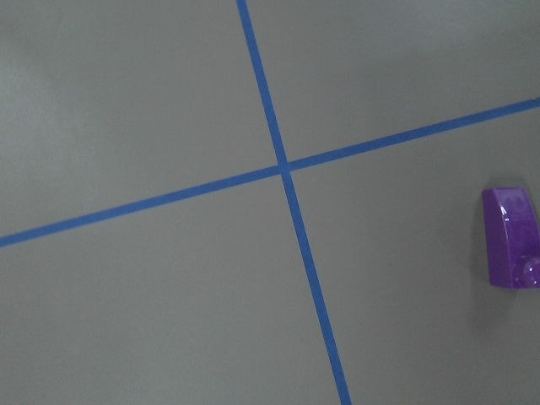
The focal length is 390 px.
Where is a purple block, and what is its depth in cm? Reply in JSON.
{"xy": [512, 236], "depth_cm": 36.6}
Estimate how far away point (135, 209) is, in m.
0.40
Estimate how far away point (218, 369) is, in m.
0.39
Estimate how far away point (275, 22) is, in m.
0.42
